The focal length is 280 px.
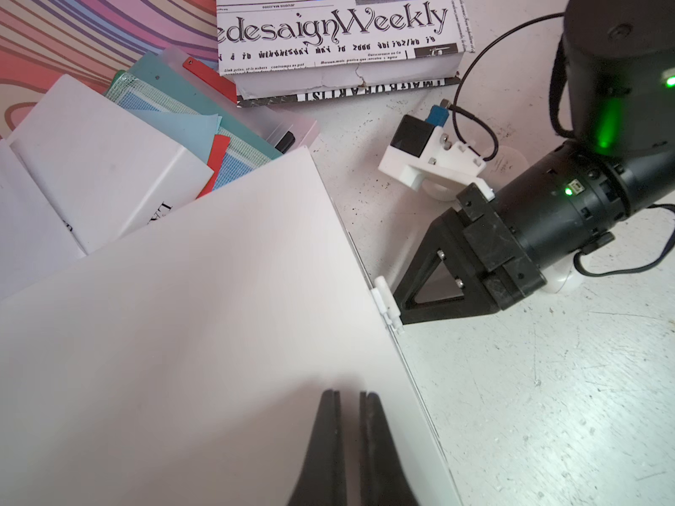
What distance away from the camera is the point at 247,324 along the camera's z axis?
0.124m

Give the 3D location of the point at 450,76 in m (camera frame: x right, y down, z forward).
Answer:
(0.129, -0.187, 0.305)

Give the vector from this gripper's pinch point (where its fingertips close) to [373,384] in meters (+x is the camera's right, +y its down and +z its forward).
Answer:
(0.004, -0.003, 0.009)

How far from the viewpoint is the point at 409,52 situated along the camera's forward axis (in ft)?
0.899

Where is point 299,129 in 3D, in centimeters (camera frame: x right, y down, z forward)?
(-4.0, -12.6, 31.3)

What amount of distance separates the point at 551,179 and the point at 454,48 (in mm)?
193

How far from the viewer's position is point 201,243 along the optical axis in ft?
0.463

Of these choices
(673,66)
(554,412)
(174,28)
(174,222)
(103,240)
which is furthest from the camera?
(174,28)

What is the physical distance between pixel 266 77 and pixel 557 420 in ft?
1.234

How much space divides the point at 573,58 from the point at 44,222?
0.375m

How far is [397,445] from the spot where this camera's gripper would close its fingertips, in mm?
17

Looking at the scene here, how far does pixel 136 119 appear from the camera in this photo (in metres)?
0.271

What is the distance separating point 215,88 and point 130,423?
1.075 ft

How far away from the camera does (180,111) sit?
32.9 cm

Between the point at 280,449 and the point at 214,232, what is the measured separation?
9.2cm

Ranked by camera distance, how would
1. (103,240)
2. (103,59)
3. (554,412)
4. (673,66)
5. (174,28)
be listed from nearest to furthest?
1. (673,66)
2. (554,412)
3. (103,240)
4. (103,59)
5. (174,28)

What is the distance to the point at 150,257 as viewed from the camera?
0.475 ft

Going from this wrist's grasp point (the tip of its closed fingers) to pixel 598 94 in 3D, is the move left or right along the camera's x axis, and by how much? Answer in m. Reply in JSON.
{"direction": "right", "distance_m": 0.102}

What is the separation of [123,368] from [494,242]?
0.629ft

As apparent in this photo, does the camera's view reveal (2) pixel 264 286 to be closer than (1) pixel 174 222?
Yes

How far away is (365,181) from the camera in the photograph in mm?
298

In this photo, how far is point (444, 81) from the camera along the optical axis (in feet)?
1.011

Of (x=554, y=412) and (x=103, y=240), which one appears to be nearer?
(x=554, y=412)

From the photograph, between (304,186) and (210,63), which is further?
(210,63)

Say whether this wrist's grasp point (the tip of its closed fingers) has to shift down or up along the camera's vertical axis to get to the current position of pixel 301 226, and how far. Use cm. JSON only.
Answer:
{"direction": "up", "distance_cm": 6.0}

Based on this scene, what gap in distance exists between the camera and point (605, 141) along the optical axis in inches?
4.95

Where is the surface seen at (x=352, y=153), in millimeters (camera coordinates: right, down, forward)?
(18, -104, 313)
